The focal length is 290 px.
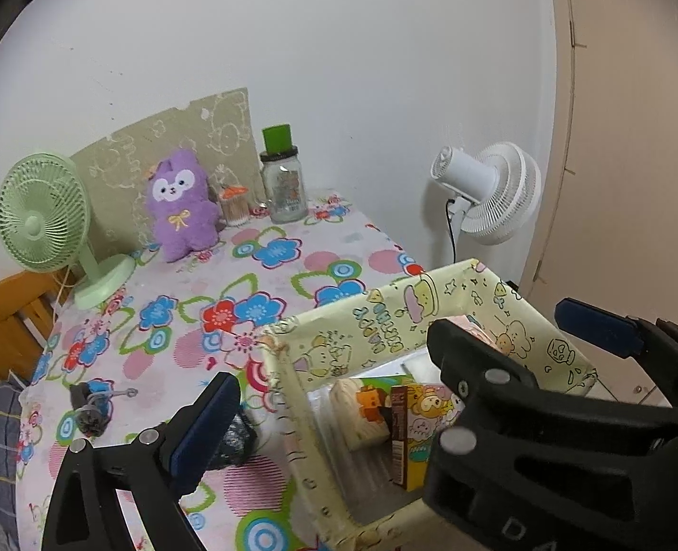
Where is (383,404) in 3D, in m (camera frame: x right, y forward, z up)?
(0.032, 0.201, -0.095)

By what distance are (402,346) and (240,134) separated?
0.557 m

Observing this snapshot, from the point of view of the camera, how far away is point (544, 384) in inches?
6.91

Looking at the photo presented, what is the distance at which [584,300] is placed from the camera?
0.862 m

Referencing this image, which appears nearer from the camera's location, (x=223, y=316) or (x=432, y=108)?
(x=223, y=316)

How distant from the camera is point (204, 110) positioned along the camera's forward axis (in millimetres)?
501

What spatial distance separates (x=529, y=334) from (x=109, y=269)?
70.7 cm

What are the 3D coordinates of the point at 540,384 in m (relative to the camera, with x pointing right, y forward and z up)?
(0.158, 0.179, -0.084)

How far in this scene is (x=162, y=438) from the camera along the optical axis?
66 millimetres

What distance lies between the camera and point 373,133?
0.671 metres

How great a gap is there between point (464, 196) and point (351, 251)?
0.399 m

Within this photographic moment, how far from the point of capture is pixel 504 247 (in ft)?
3.668

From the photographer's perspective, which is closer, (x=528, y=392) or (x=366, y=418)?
(x=528, y=392)

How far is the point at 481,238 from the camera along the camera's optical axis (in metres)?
0.678

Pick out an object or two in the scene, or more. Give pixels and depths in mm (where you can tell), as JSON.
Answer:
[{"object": "green lid", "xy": [277, 138], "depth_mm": 479}, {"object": "keyring", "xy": [92, 407]}, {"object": "green desk fan", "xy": [44, 217]}, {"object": "purple plush rabbit", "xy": [183, 207], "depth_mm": 483}, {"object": "yellow cartoon-print fabric box", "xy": [378, 312], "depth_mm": 226}, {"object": "small orange-lidded jar", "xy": [235, 203], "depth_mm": 562}]

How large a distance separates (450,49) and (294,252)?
70.5 centimetres

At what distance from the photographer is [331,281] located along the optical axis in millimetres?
400
